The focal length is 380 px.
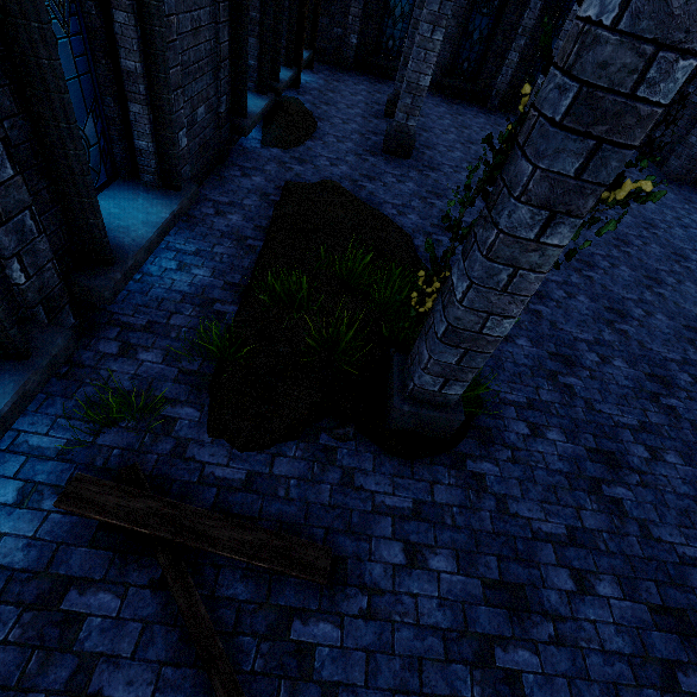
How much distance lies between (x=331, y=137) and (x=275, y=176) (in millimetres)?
2970

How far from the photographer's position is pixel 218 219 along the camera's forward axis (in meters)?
5.84

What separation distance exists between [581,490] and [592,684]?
1.60 metres

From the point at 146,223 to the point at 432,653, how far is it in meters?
4.93

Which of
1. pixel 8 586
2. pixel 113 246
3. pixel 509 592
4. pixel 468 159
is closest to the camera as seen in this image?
pixel 8 586

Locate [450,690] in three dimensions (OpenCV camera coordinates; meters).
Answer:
(0.69, 2.32, 2.63)

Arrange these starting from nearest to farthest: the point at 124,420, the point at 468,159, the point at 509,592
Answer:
1. the point at 509,592
2. the point at 124,420
3. the point at 468,159

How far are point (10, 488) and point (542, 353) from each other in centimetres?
586

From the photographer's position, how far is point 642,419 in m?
4.84

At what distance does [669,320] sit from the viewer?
6689 mm

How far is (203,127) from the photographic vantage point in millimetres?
6020

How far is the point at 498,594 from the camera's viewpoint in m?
3.10

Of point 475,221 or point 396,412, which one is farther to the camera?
point 396,412

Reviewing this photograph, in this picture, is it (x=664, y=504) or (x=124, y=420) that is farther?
(x=664, y=504)

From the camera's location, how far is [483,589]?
310cm

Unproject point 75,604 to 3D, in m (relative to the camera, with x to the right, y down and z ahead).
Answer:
(-1.78, 1.67, 2.51)

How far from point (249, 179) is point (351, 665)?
706 centimetres

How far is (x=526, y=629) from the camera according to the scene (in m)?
2.97

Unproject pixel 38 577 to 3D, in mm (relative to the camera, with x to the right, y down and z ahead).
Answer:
(-2064, 1522, 2560)

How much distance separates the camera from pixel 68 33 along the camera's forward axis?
3.47 meters

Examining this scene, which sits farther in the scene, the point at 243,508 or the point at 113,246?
the point at 113,246

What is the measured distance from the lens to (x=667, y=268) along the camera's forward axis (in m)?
8.22

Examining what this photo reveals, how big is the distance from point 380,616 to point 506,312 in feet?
7.89
